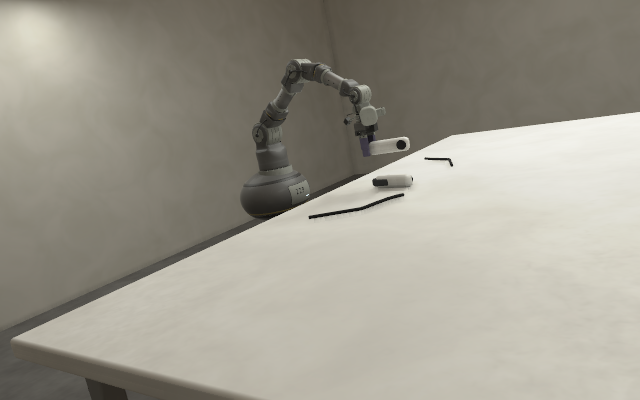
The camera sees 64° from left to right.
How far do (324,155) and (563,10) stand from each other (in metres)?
3.198

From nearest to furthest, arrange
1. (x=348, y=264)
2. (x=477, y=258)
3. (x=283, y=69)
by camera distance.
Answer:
(x=477, y=258), (x=348, y=264), (x=283, y=69)

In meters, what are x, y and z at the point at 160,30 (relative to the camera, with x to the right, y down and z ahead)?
(-1.476, -1.569, 4.738)

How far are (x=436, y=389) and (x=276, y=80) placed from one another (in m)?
5.701

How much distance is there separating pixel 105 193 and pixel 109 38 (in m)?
1.310

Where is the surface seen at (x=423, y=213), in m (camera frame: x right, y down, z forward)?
(0.306, 0.040, 1.514)

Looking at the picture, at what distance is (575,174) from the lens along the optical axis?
162.7cm

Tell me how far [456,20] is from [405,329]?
5894 millimetres

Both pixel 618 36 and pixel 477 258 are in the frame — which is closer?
pixel 477 258

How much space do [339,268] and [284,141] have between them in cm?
505.2

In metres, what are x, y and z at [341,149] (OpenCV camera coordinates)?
(0.300, -0.704, 7.138)

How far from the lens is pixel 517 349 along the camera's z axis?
70.0cm

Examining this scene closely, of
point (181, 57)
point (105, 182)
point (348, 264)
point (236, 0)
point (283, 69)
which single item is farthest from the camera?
point (283, 69)

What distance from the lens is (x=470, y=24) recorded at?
234.53 inches

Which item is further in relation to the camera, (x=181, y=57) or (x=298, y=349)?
(x=181, y=57)

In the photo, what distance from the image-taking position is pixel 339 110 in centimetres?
714.2

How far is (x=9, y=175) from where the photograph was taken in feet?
11.891

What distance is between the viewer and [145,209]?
14.826ft

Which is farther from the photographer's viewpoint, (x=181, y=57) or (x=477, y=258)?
(x=181, y=57)

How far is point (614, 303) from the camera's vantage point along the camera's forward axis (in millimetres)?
773

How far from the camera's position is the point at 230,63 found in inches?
214.76

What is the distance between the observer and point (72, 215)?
3981 mm

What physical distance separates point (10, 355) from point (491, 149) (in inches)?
117.35
